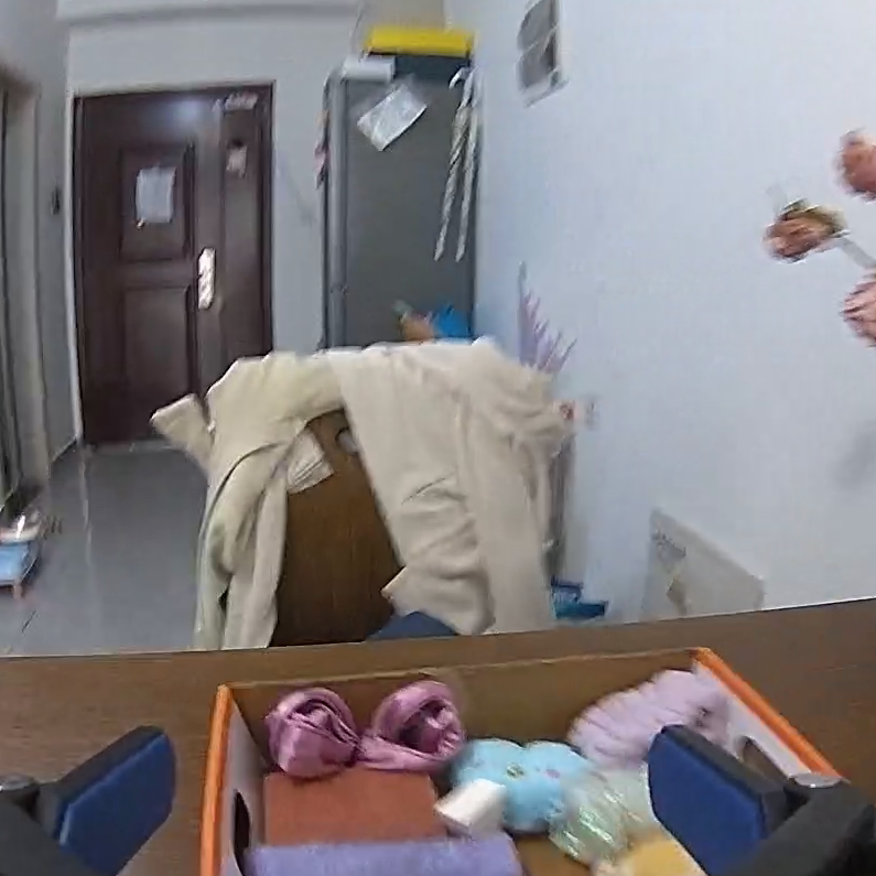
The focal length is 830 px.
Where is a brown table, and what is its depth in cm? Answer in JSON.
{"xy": [33, 714], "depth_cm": 58.0}
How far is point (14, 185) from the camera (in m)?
3.483
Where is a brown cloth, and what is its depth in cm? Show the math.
Location: (353, 809)
Endpoints: (264, 809), (434, 802)
Apparent size = √((434 − 264)² + (809 − 802)²) = 170 px
Physical size ≈ 9.5 cm
Distance from the camera = focal length × physical size ÷ apparent size = 830 × 9.5 ÷ 170 = 46.4 cm
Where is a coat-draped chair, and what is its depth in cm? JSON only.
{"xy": [365, 510], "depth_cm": 120.1}
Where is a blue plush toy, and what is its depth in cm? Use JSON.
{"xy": [522, 774], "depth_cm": 46.5}
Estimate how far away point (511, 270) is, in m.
2.560
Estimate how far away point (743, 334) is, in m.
1.282
